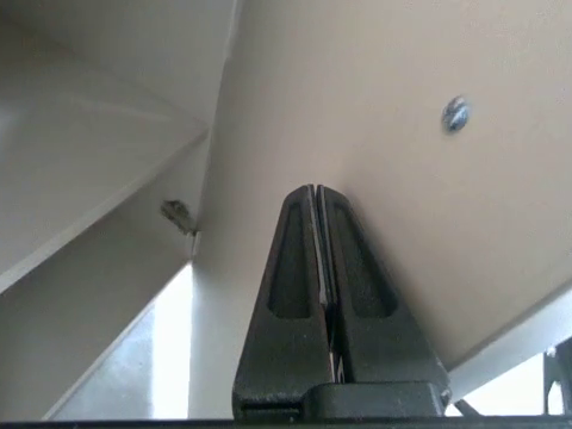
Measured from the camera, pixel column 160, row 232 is 23.1in away.
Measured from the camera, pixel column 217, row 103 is 16.9in away.
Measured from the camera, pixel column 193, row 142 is 17.0in away.
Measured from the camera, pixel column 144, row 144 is 16.1in away.
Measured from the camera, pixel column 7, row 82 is 16.0in away.
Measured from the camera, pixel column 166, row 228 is 22.6in away.
